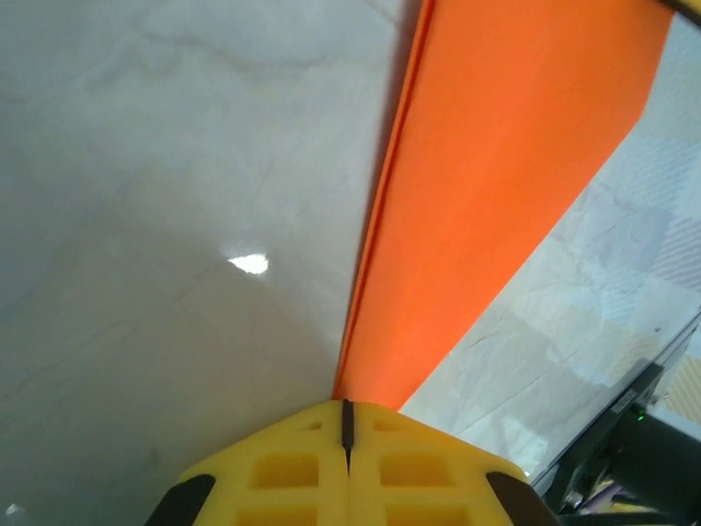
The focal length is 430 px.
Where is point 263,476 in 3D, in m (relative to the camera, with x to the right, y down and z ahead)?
(-0.013, 0.034, 0.069)

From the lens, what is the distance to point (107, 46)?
4.3 centimetres

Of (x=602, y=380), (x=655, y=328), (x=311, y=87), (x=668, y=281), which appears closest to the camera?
(x=311, y=87)

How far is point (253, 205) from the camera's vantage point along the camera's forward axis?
0.061 m

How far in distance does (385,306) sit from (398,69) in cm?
4.3

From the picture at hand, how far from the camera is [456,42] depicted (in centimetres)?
7.3

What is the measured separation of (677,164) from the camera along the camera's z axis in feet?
0.666

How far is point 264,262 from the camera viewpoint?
0.066 m

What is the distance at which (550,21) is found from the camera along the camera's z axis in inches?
3.41

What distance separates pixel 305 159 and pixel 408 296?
3.7 centimetres

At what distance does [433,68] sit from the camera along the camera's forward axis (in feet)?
0.238

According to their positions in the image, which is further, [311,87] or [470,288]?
[470,288]

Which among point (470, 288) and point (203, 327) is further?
point (470, 288)

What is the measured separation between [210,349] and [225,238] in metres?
0.018

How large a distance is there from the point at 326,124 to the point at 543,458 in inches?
10.21

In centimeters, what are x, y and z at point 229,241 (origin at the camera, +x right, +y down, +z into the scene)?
(-1.6, -0.3, 6.1)

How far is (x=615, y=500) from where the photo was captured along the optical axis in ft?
1.095

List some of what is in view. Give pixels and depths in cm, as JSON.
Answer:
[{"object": "paper", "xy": [493, 164], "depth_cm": 9.2}]
